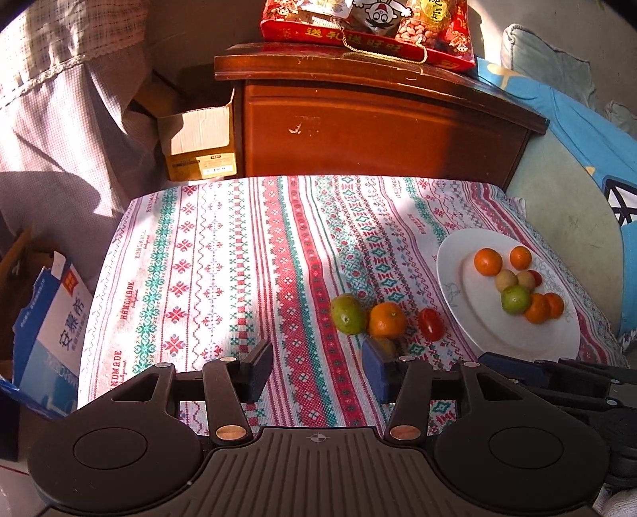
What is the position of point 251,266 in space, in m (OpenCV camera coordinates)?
(-0.064, -0.008, 0.273)

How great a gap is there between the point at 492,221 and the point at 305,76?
318mm

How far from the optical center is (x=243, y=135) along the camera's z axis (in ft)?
1.105

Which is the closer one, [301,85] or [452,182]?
[301,85]

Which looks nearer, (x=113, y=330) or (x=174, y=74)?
(x=113, y=330)

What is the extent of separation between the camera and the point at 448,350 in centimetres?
23.3

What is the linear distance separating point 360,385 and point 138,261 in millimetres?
236

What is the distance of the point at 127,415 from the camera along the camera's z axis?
5.9 cm

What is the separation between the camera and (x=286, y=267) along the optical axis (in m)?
0.274

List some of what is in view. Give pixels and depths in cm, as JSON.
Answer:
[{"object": "patterned tablecloth", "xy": [223, 254], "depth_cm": 28.0}, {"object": "plate", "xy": [454, 254], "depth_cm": 30.1}]

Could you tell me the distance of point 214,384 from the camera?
84 millimetres

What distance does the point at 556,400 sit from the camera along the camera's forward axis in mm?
104

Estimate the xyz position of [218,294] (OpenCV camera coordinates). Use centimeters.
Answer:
(-8.7, 1.7, 24.7)

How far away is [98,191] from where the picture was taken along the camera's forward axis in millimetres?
360

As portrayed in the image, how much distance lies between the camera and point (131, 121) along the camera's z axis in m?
0.344

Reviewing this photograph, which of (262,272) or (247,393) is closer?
(247,393)

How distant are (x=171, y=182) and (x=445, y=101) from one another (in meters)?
0.472

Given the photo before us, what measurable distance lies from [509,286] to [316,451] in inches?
11.15
